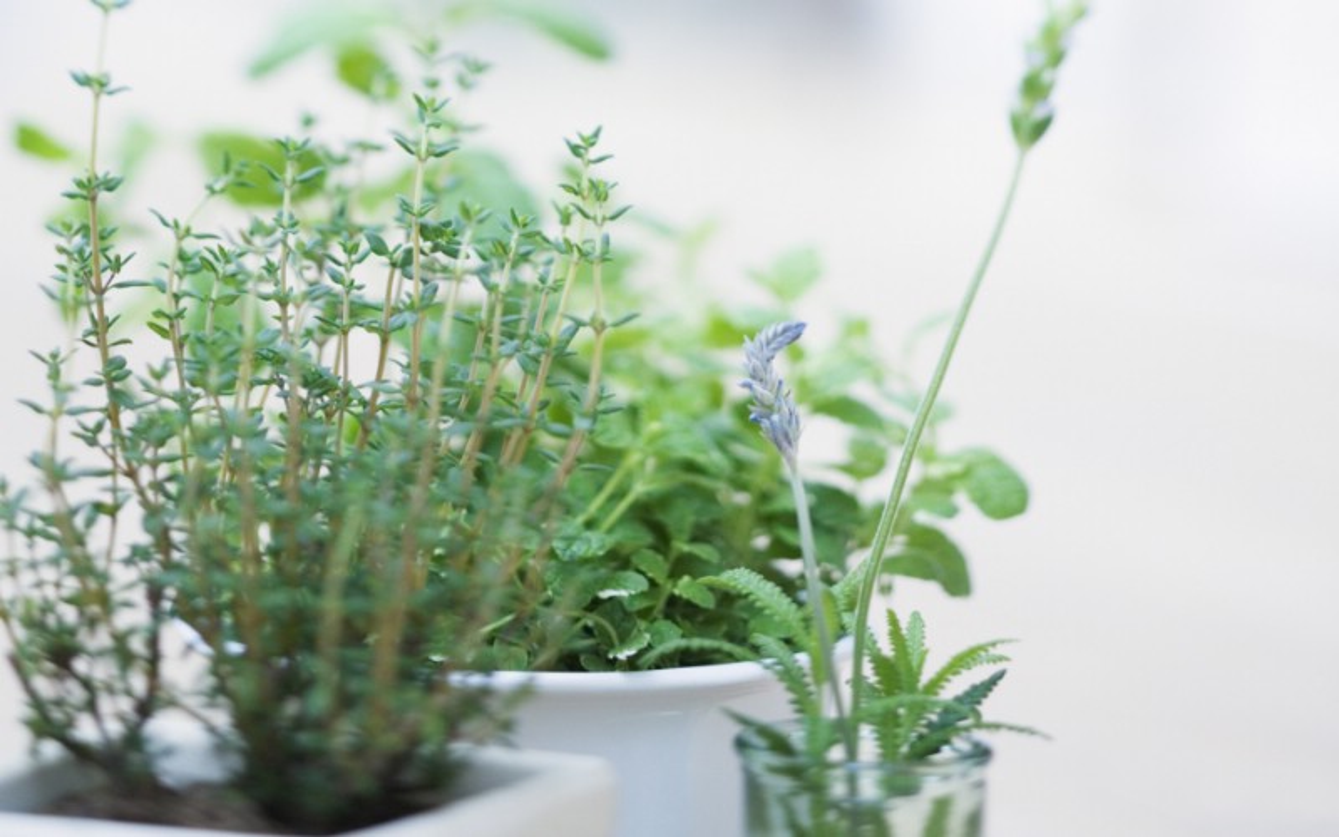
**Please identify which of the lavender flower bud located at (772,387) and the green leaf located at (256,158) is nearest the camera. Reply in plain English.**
The lavender flower bud, I think.

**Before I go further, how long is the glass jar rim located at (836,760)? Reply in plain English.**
I make the glass jar rim located at (836,760) about 61 mm.

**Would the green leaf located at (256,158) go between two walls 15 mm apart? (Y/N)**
N

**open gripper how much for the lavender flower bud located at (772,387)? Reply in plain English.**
Around 11 mm, I'd say.

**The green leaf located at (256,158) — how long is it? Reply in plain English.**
48 mm or so.

